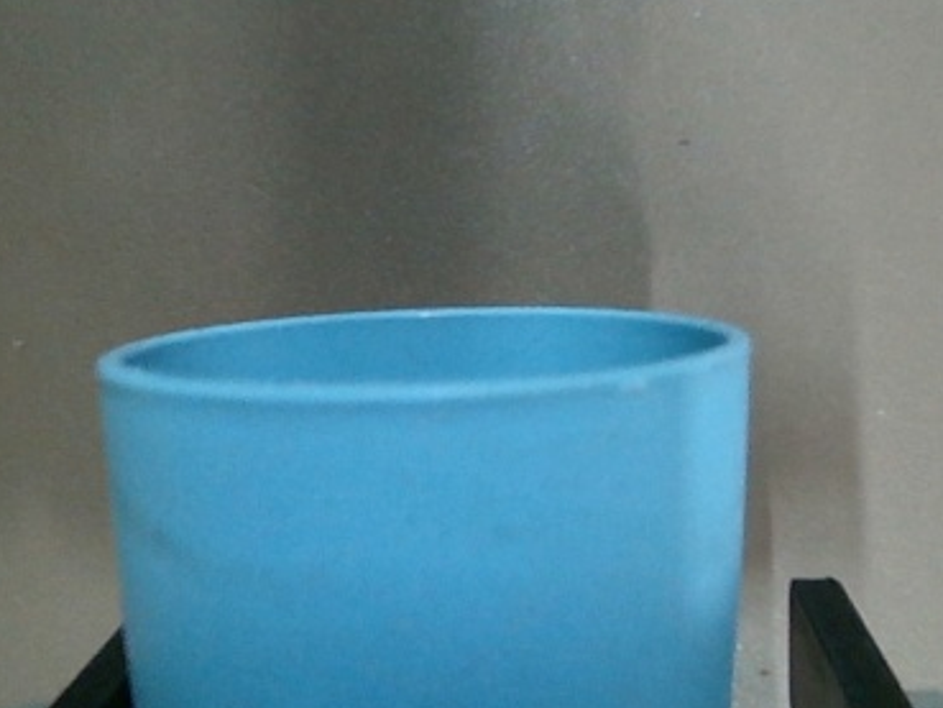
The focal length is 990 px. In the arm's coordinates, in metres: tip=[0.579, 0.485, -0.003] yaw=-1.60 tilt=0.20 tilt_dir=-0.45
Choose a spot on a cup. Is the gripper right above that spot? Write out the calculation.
Cup: at (422, 586)
Spot straight below the gripper: (500, 614)
Error right in the image ≈ -0.010 m
Error up in the image ≈ 0.023 m
Image right, in the arm's axes = (cos(yaw), sin(yaw)) = (cos(-1.60), sin(-1.60)) = (-0.029, -1.000)
Image up, in the arm's axes = (-sin(yaw), cos(yaw)) = (1.000, -0.029)
Move = error right × image right + error up × image up = -0.010 × (-0.029, -1.000) + 0.023 × (1.000, -0.029) = (0.023, 0.009) m
New position = tip + move = (0.579, 0.485) + (0.023, 0.009) = (0.602, 0.494) m
Length of the move = √(0.023² + 0.009²) = 0.025 m
Lined up (within 0.02 m)? 0.025 ≥ 0.02, so no
